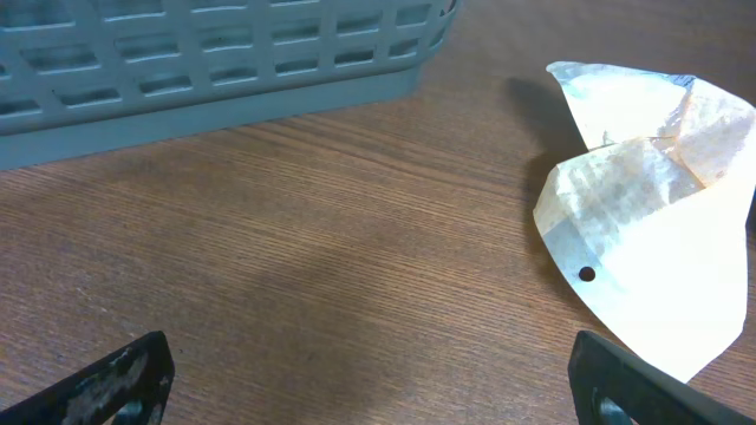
| end effector tip to the basket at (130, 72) distance (millimeters) | 199 |
